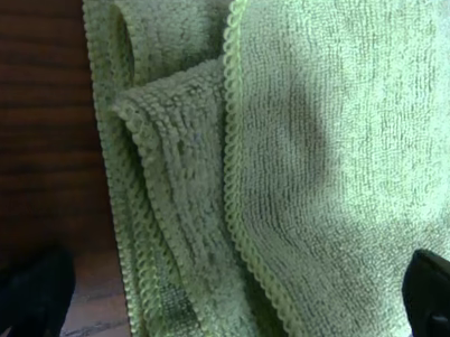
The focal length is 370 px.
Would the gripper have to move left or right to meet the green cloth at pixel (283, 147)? Right.
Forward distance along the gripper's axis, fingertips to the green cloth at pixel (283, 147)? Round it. 0.03 m.
